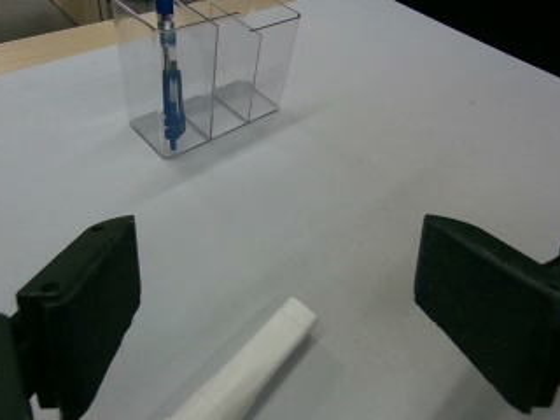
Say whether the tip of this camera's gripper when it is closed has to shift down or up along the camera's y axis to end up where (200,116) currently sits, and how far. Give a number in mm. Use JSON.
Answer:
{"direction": "up", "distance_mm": 77}

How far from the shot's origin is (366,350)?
0.716 ft

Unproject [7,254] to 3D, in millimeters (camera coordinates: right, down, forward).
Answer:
(-162, 27, 212)

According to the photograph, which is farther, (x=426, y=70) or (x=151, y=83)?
(x=426, y=70)

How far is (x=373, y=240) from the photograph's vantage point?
0.273 m

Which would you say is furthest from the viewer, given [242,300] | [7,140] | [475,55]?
[475,55]

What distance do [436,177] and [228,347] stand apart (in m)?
0.227

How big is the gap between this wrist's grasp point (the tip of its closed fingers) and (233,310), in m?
0.119

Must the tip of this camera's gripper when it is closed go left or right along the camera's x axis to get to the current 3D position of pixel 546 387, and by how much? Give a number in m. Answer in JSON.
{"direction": "right", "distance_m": 0.046}

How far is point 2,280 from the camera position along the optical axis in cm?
20.1

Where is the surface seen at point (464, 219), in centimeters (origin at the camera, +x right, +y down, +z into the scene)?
(14.1, 0.7, 30.3)

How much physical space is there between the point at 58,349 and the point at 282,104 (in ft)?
1.079

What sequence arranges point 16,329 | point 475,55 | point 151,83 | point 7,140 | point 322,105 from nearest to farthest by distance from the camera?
1. point 16,329
2. point 151,83
3. point 7,140
4. point 322,105
5. point 475,55

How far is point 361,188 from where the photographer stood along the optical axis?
12.01 inches

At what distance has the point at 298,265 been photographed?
9.74 inches

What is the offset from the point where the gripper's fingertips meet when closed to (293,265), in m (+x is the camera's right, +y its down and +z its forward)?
(0.008, 0.028, 0.133)

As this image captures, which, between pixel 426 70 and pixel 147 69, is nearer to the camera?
pixel 147 69

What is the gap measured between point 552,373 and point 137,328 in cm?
18.5

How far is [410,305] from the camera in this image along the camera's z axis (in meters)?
0.243

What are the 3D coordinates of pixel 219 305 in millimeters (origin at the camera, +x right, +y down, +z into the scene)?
(-35, 55, 218)

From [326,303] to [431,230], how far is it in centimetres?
15.0

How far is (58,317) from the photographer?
6.0 centimetres

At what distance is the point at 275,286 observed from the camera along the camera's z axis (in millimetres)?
234

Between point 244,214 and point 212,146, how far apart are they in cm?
7.5

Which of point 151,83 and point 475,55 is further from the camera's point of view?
point 475,55

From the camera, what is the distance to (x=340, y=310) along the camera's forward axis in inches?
9.11

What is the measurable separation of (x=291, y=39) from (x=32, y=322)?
0.943ft
